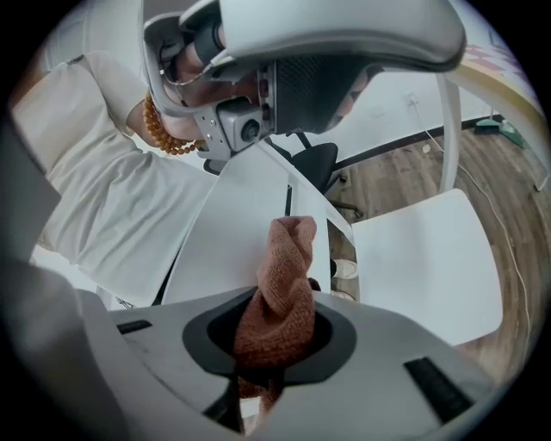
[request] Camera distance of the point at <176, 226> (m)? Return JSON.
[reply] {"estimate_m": 0.189}
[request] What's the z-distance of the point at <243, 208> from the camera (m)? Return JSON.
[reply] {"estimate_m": 0.140}
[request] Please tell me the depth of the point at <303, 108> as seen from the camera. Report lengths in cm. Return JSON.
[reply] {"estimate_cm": 7.0}
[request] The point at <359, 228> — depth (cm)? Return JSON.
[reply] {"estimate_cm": 38.0}
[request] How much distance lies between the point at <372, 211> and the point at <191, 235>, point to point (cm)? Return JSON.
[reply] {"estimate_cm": 99.4}
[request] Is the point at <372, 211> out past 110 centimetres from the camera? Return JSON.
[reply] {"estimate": false}
